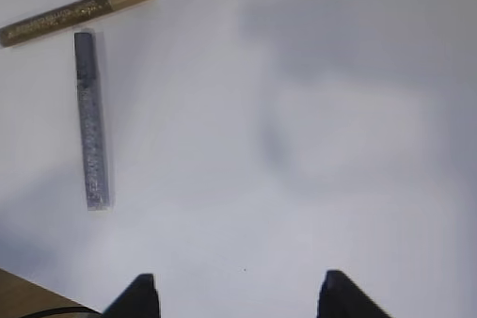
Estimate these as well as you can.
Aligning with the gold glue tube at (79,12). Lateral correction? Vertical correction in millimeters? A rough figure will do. left 107 / up 50
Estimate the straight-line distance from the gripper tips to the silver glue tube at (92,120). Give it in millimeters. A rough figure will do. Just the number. 259
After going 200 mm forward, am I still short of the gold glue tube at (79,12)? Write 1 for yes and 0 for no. 1
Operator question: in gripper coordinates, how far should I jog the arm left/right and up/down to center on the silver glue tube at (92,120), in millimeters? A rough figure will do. left 102 / down 23
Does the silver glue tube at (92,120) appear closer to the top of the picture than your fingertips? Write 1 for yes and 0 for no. 1
